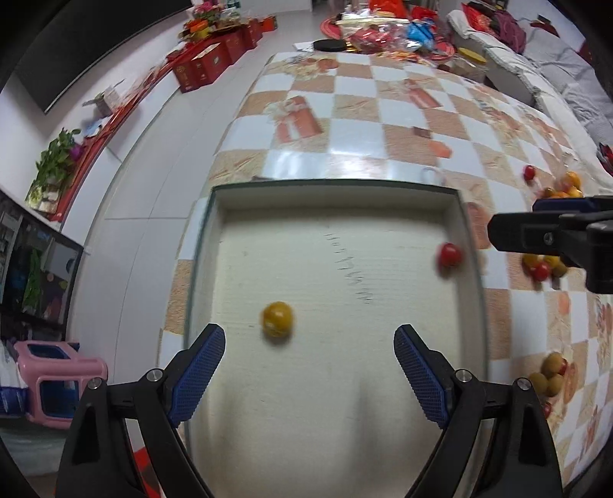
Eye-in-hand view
**Question:** Which way do you tap the yellow cherry tomato located at 277,317, right or left in this view, to close the gap between it and the red cherry tomato located at 450,256?
**Answer:** Right

**Question:** Which side edge of the image is the yellow cherry tomato located at 277,317 not nearer to than the red cherry tomato located at 450,256, left or right?
**Answer:** Right

